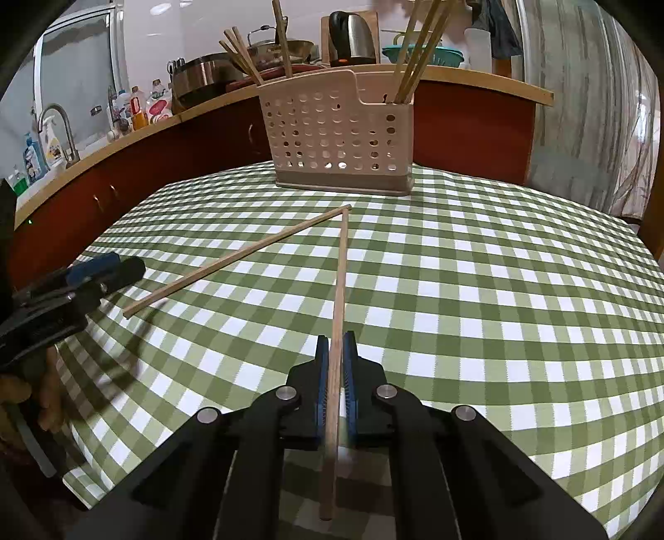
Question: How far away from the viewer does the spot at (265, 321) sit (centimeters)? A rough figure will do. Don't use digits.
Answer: Fifteen centimetres.

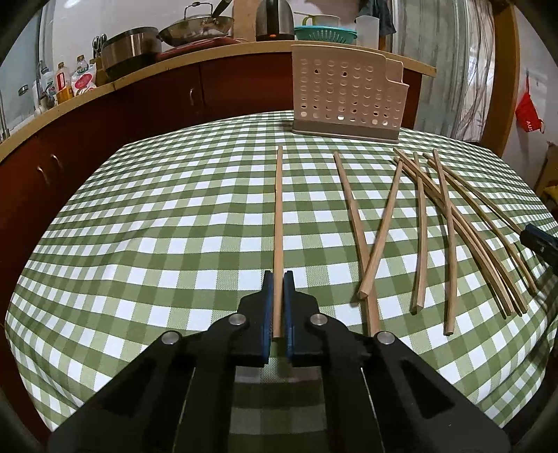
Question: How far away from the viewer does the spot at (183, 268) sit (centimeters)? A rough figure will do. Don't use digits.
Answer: Fourteen centimetres.

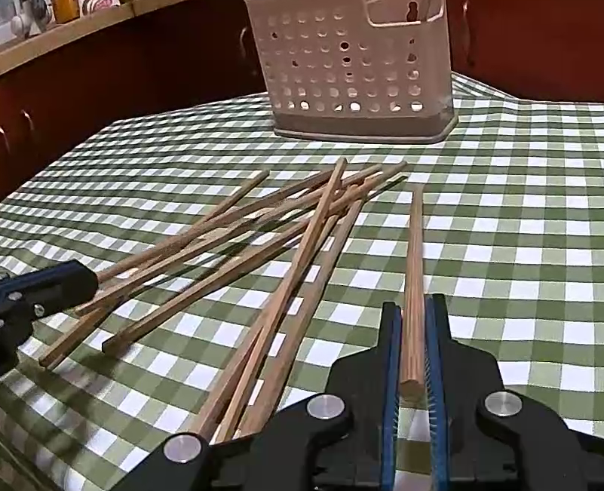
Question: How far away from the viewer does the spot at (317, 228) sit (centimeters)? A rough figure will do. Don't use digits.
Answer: Twenty-nine centimetres.

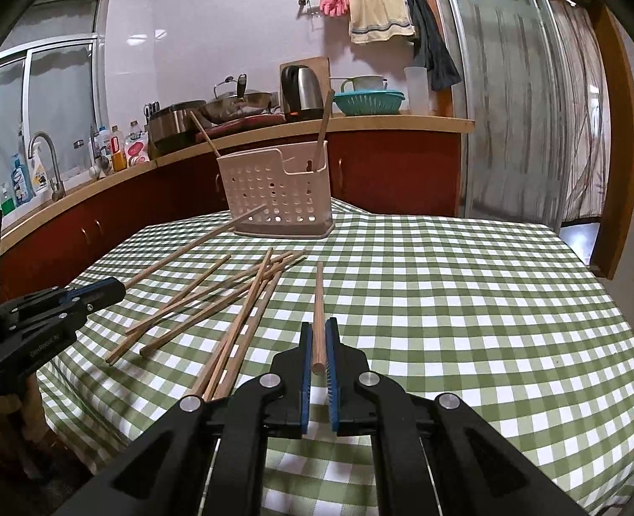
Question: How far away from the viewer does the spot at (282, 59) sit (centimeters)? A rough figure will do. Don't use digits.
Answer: One hundred two centimetres.

